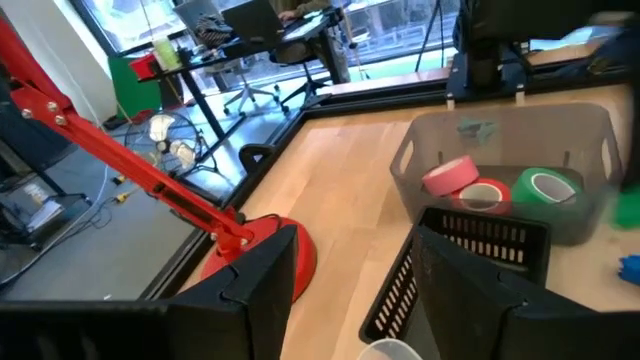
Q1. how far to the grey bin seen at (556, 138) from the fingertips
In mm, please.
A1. Close to 376 millimetres.

